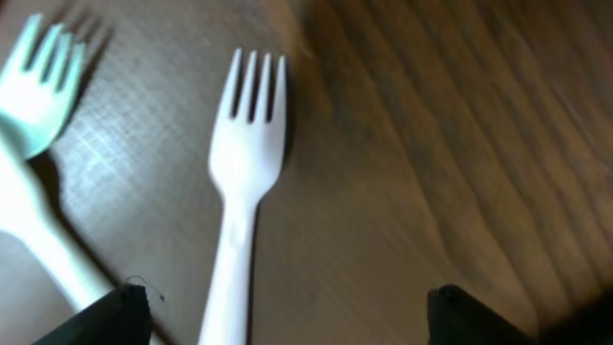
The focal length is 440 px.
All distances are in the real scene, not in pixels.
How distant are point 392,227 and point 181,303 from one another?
94mm

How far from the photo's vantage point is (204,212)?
0.567ft

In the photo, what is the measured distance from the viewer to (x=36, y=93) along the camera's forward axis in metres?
0.148

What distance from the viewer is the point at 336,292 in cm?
19.1

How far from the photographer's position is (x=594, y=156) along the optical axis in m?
0.179

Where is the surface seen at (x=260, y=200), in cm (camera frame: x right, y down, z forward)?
(-1.8, 1.1, 17.3)

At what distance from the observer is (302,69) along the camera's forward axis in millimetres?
157

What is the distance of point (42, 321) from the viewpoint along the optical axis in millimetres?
184

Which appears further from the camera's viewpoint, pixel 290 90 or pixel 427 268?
pixel 427 268

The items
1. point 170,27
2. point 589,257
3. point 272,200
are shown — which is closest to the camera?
point 170,27

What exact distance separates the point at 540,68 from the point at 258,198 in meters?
0.115

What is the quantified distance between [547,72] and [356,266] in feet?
0.343

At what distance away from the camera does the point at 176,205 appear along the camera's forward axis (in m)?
0.171

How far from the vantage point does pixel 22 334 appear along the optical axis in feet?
0.609

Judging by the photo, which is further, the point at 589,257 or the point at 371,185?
the point at 589,257

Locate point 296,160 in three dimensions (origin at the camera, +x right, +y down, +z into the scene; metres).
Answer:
(-0.004, -0.005, 0.169)

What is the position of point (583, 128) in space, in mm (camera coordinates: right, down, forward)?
(107, -17, 175)

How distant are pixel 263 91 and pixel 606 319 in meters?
0.173

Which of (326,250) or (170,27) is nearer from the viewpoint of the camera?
(170,27)

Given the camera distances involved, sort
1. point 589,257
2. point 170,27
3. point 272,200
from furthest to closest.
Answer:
point 589,257
point 272,200
point 170,27

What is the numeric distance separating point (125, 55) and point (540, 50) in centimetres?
14.9

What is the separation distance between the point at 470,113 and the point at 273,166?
0.077 meters

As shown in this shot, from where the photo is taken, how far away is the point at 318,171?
0.561 ft
